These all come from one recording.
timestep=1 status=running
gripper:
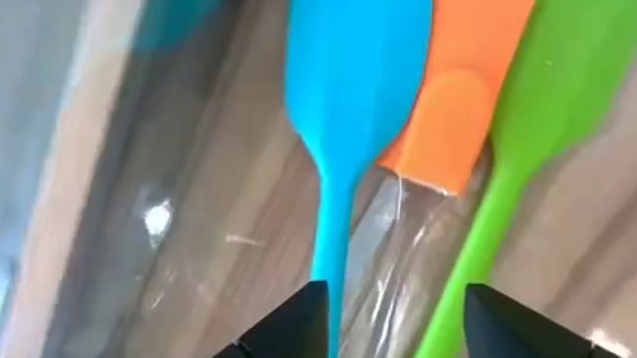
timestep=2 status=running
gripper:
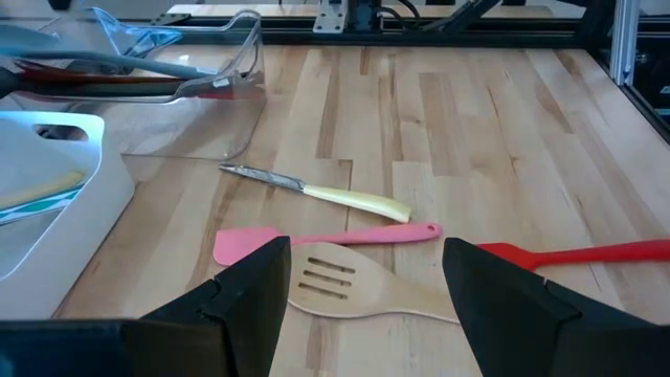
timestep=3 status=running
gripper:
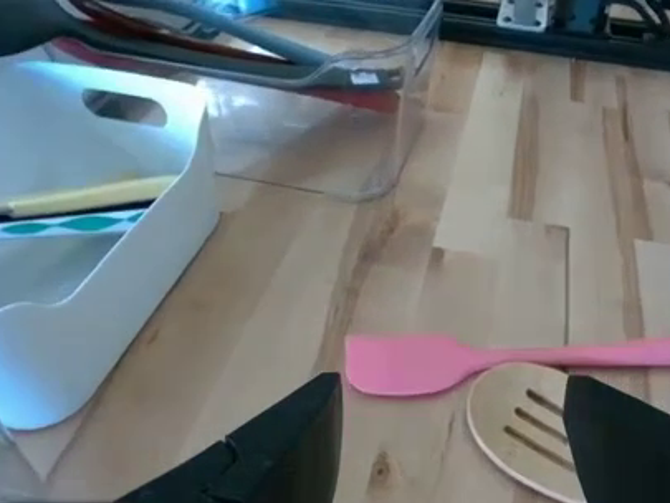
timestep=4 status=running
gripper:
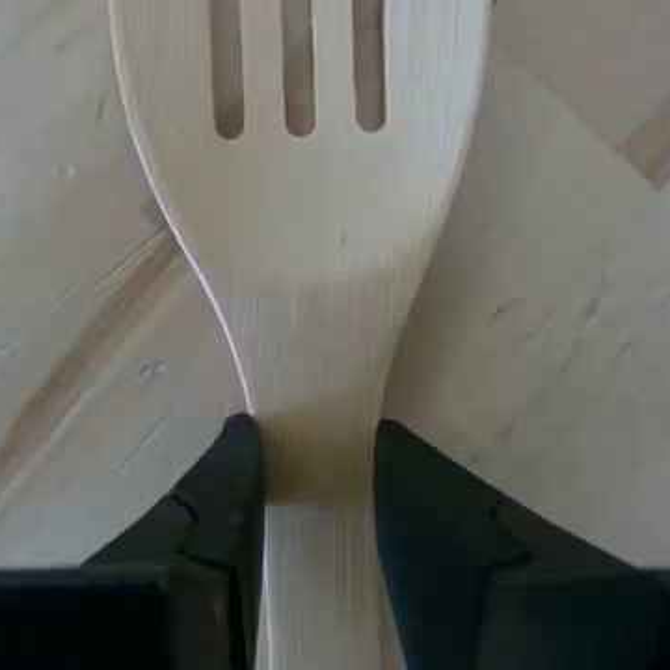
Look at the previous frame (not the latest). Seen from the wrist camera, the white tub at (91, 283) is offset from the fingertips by 15.3 centimetres to the left.
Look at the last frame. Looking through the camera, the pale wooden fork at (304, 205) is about 9.2 centimetres away.
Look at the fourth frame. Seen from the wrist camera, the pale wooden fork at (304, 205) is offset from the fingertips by 0.4 centimetres to the left.
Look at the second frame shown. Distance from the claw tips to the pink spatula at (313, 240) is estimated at 20.3 centimetres.
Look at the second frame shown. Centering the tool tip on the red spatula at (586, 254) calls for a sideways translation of 20.4 centimetres to the right.
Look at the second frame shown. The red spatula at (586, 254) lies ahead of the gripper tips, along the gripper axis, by 15.7 centimetres.
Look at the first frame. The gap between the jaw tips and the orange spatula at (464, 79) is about 6.4 centimetres.
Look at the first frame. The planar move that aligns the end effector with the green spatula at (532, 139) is 4.1 centimetres to the right and 2.8 centimetres up.
